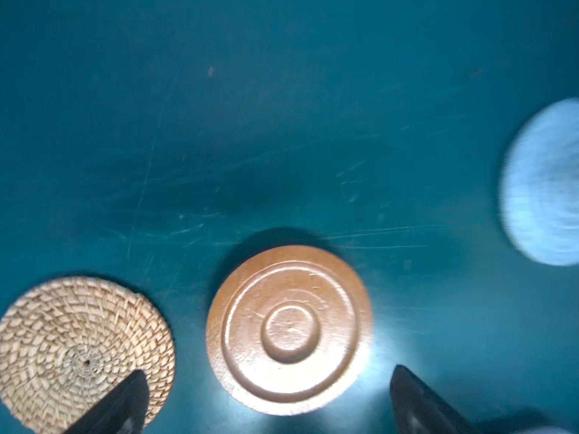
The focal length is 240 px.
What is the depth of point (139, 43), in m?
0.134
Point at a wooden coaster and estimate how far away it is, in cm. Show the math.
Pixel: (289, 329)
Edges: (289, 246), (289, 414)
Size in pixels = 414 − 246 = 168 px
Real size ≈ 11.0 cm
Distance = focal length × real size / size in pixels = 240 × 11.0 / 168 = 15.7 cm
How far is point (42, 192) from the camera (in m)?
0.139
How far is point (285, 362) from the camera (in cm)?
16.4
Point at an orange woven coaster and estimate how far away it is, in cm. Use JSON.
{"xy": [81, 352], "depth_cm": 14.9}
